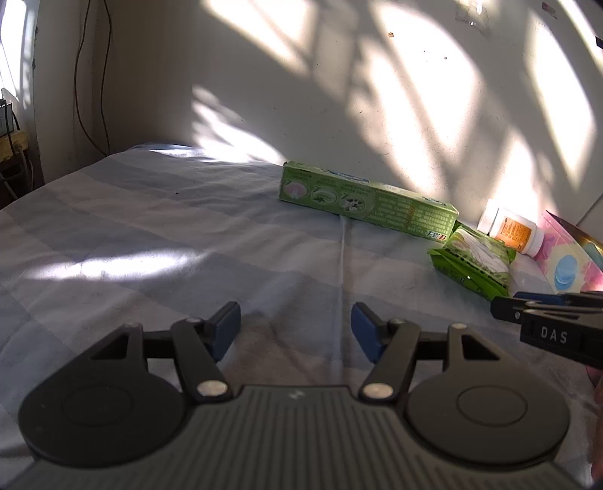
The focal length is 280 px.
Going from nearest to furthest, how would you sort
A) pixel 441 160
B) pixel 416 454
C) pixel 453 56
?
pixel 416 454 < pixel 453 56 < pixel 441 160

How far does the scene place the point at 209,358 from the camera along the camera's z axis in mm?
74

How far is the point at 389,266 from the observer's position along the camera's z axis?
0.23 metres

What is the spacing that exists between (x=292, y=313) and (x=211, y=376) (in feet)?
0.35

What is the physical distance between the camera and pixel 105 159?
0.34m

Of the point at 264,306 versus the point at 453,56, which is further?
the point at 453,56

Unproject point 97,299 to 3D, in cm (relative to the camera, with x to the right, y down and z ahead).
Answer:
(-12.8, 3.7, 14.8)

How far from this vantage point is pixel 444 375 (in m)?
0.06

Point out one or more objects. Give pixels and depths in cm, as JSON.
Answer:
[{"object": "packet", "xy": [475, 260], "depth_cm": 21.4}]

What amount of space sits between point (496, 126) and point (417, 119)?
0.12m

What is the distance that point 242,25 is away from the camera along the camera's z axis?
30.5 cm

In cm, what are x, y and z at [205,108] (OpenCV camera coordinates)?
(-13.9, -20.9, 38.8)

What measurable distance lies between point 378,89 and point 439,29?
13.0cm

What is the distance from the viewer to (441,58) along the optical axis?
27.1 cm

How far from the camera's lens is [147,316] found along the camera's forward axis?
0.15 metres

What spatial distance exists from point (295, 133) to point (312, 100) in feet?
0.18

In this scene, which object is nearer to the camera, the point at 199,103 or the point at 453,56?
the point at 453,56

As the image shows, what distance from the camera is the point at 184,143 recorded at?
0.43 metres
